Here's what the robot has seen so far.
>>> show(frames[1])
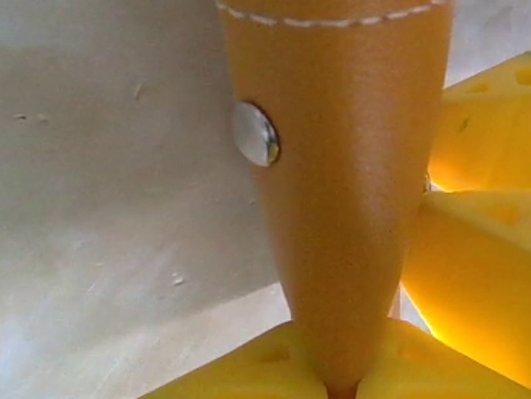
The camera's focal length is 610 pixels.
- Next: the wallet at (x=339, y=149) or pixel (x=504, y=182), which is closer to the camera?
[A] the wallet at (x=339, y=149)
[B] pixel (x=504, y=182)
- A
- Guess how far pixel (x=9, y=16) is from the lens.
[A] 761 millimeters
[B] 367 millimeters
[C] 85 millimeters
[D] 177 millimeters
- C
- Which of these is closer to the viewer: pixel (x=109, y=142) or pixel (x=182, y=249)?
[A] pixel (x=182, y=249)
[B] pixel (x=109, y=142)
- B
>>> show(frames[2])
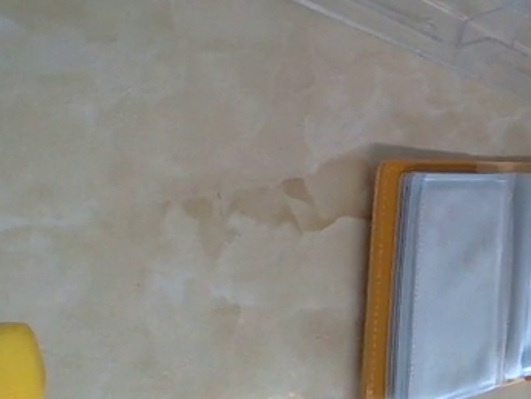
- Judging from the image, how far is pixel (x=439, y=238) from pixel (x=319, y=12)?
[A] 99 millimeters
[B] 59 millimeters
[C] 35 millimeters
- A
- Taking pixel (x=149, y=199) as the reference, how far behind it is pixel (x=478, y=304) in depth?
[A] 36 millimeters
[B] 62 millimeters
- B
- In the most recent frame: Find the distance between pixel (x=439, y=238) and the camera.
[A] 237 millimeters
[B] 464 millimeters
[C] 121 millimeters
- A
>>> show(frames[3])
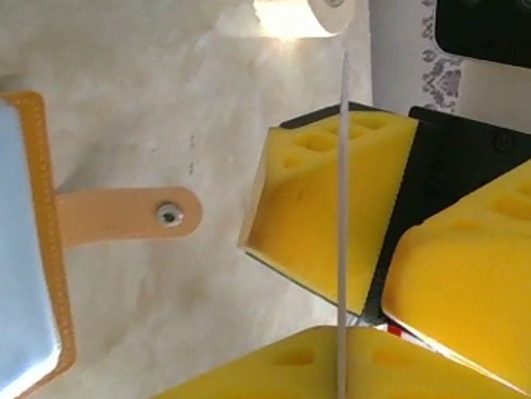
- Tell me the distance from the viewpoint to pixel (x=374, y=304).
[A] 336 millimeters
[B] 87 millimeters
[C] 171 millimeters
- C
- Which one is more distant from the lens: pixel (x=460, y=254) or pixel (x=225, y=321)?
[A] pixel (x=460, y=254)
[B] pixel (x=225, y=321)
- B
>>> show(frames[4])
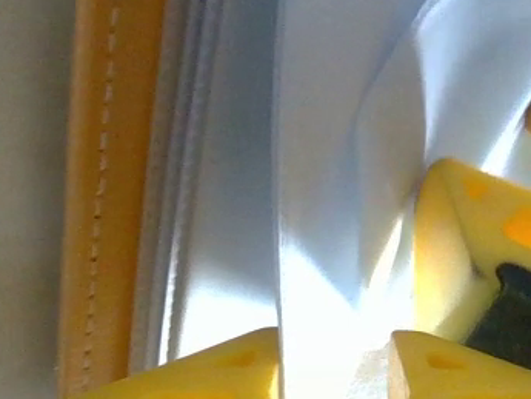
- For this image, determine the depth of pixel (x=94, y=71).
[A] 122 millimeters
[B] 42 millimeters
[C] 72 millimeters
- C
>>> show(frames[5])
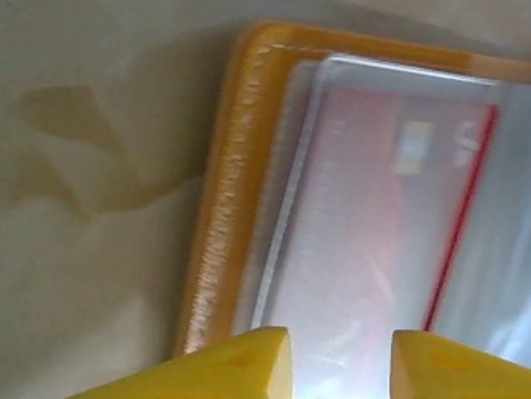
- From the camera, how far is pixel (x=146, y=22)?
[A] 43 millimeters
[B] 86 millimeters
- B
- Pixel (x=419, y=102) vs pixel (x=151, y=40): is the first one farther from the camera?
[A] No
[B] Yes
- B
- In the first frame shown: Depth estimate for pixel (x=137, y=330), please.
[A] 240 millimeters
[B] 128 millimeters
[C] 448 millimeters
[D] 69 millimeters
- B
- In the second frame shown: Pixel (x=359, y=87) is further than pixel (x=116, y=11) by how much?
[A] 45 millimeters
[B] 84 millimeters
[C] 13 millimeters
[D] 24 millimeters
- A
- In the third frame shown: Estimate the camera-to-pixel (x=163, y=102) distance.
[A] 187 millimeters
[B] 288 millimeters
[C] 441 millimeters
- B
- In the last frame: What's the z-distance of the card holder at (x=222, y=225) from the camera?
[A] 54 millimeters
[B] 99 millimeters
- B
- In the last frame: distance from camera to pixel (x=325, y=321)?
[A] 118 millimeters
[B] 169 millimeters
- A
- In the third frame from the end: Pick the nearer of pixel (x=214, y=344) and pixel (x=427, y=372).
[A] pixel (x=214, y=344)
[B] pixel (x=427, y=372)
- B
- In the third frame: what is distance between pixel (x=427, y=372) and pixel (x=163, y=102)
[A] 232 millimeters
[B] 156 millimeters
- A
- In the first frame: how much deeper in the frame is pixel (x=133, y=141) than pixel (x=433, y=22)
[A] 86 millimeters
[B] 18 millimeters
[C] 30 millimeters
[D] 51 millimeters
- D
